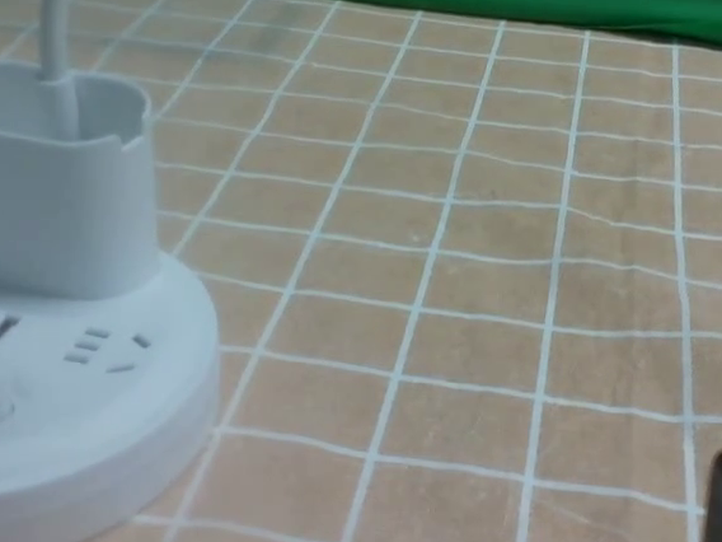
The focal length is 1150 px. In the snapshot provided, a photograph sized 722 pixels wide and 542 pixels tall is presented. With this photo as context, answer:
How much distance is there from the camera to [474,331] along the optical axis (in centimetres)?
40.7

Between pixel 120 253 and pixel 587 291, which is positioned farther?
pixel 587 291

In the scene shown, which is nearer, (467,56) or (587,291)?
(587,291)

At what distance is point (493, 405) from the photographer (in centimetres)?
37.4

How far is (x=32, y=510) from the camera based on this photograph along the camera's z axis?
31.2 centimetres

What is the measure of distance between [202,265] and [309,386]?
0.269 ft

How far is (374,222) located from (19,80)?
6.19 inches

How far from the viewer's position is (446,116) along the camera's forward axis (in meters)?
0.544

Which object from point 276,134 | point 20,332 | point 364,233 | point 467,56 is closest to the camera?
point 20,332

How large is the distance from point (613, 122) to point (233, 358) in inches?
9.52

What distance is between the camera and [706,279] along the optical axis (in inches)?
17.10

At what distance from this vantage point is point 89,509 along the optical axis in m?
0.321

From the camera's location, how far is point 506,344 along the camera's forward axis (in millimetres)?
402

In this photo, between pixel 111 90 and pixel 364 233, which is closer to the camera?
pixel 111 90

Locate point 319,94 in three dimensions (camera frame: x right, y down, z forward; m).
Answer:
(-0.020, -0.086, 0.560)

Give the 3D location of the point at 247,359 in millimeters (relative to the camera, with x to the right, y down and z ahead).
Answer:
(-38, 30, 392)

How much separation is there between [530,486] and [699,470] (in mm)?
54

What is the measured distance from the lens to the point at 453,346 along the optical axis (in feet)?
1.312

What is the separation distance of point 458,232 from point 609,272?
0.206ft

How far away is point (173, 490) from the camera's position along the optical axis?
343mm

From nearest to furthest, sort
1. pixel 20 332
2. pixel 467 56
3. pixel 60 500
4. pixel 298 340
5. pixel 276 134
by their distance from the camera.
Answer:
pixel 60 500 → pixel 20 332 → pixel 298 340 → pixel 276 134 → pixel 467 56

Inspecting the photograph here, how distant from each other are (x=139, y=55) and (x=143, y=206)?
0.250 m

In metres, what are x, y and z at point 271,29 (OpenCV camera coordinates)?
(-0.048, -0.131, 0.624)
